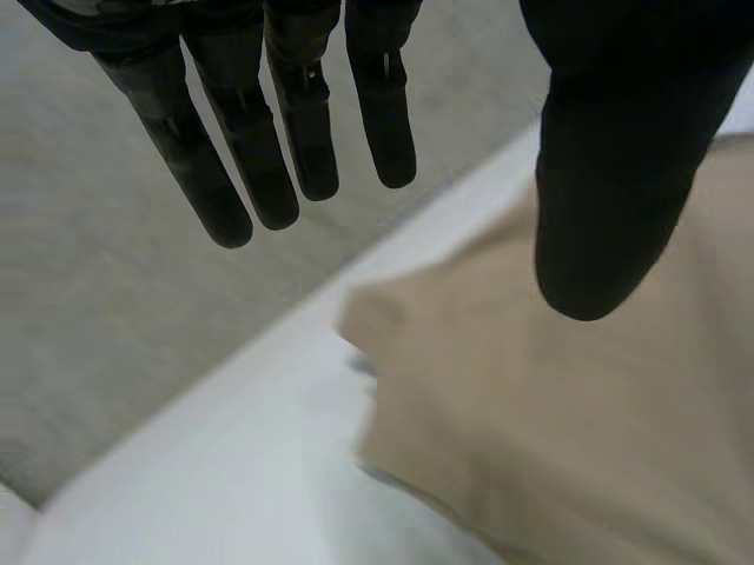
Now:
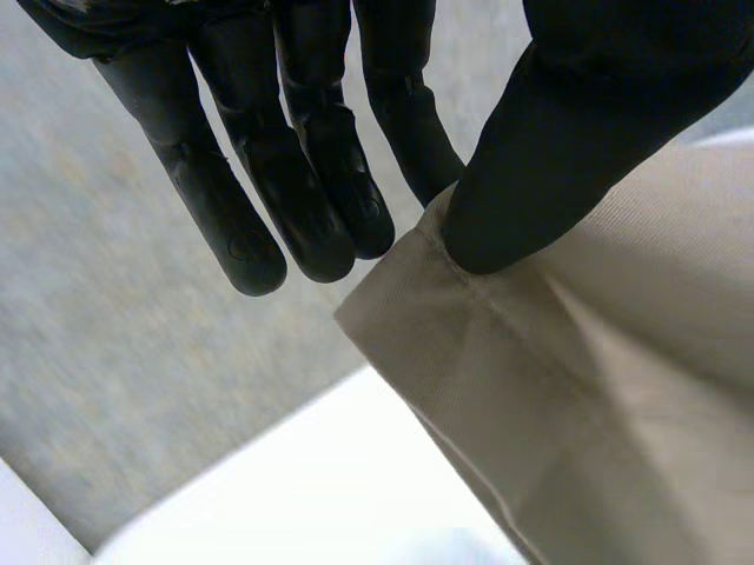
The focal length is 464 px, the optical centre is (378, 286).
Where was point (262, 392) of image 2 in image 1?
[189, 348]
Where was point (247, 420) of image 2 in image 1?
[178, 375]
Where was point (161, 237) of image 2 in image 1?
[76, 209]
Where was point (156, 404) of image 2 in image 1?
[87, 367]
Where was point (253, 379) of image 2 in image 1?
[180, 337]
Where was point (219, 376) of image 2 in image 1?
[147, 336]
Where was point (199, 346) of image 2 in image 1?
[124, 310]
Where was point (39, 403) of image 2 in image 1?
out of view
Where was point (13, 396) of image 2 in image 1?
out of view
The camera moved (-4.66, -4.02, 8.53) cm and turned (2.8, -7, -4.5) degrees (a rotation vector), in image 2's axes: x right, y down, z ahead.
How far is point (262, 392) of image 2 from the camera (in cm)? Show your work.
Same point in image 1: (189, 348)
Lens distortion: small
Corrected for the turn = (189, 348) rotated by (-2.8, 7, 4.5) degrees = (246, 356)
Disparity in y = 356 − 392 = -36 px
Pixels from centre = 356 − 286 = 70 px
Depth = (focal length × move down − pixels from centre × move ahead) ÷ disparity = (464 × (-4.02) − 70 × 8.53) ÷ (-36) = (-1865.28 − 597.1) ÷ (-36) = -2462.38 ÷ (-36) = 68.4 cm
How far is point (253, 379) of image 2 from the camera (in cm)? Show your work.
Same point in image 1: (180, 337)
Lens distortion: small
Corrected for the turn = (180, 337) rotated by (-2.8, 7, 4.5) degrees = (239, 344)
Disparity in y = 344 − 379 = -35 px
Pixels from centre = 344 − 286 = 58 px
Depth = (focal length × move down − pixels from centre × move ahead) ÷ disparity = (464 × (-4.02) − 58 × 8.53) ÷ (-35) = (-1865.28 − 494.74) ÷ (-35) = -2360.02 ÷ (-35) = 67.4 cm
